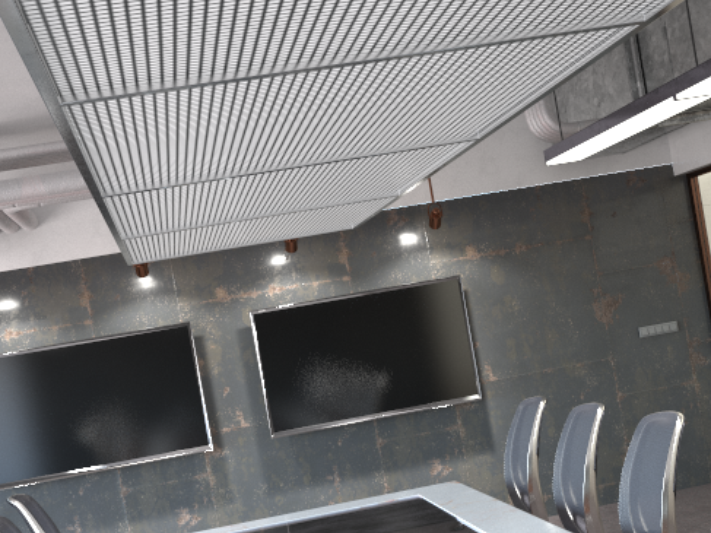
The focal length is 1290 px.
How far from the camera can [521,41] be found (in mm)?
3072

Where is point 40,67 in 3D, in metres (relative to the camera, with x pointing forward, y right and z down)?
(2.43, -0.58, -0.36)

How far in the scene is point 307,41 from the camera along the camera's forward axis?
2687mm

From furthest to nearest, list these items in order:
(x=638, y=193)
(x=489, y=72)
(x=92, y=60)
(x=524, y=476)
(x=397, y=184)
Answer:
(x=638, y=193) > (x=524, y=476) > (x=397, y=184) > (x=489, y=72) > (x=92, y=60)

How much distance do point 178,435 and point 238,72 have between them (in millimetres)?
6850

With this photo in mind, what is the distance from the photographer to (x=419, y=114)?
3.92m

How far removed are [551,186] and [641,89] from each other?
2036mm

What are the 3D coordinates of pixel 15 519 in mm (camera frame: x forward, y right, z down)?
(9330, -2459, 1827)

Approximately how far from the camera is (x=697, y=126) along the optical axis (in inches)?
380

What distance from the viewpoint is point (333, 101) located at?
3.44m

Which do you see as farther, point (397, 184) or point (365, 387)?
point (365, 387)

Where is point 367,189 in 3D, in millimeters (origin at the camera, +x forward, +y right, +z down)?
(5838, 53, -344)

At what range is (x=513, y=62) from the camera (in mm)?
3317

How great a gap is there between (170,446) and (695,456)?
13.4 ft

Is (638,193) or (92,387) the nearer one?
(92,387)

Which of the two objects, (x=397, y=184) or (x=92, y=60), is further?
(x=397, y=184)

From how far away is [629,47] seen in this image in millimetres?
8118

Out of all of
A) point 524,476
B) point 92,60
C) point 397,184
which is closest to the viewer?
point 92,60

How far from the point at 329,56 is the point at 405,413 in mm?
7100

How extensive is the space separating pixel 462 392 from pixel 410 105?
6.19 m

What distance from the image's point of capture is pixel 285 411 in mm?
9528

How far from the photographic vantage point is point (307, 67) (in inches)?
112

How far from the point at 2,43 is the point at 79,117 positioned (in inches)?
139
